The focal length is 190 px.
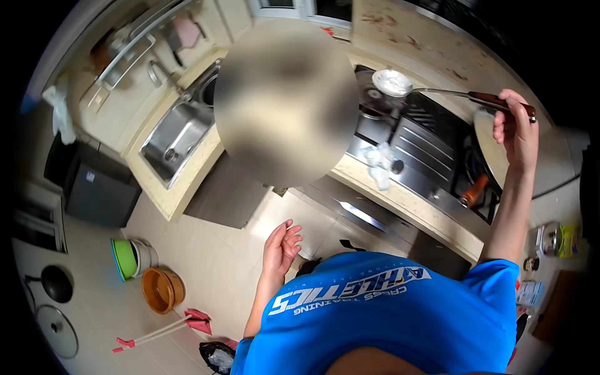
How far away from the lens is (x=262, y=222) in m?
1.355

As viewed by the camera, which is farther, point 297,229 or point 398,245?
point 398,245

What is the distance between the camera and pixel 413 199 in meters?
0.512

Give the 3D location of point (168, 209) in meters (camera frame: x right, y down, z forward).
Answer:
(-0.493, 0.057, 0.581)

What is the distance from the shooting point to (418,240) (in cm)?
111.2

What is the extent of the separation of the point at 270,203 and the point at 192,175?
0.803 meters

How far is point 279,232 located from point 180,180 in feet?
1.492

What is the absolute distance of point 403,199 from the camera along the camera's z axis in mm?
512

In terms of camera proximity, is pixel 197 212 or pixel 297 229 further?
pixel 197 212

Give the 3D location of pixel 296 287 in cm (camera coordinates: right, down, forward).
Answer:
(-1.0, 14.1, 26.7)

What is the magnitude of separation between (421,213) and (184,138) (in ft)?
3.777

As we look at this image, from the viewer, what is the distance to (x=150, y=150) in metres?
0.743

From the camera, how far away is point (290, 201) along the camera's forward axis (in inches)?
56.70

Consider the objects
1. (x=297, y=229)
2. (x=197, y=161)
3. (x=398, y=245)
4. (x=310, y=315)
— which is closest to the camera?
(x=310, y=315)

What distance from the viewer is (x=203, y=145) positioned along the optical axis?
63.2cm

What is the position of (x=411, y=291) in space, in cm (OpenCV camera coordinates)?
(14.0, 12.5, 19.4)

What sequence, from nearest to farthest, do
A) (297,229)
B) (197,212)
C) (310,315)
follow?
(310,315), (297,229), (197,212)

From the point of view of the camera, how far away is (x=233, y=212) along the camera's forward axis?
1.055m

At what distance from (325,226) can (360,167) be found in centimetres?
79.9

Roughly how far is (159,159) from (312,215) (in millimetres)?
1072

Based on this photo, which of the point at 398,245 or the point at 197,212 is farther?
the point at 398,245

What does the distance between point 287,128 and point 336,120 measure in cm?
18.3

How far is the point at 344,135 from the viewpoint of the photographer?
708mm
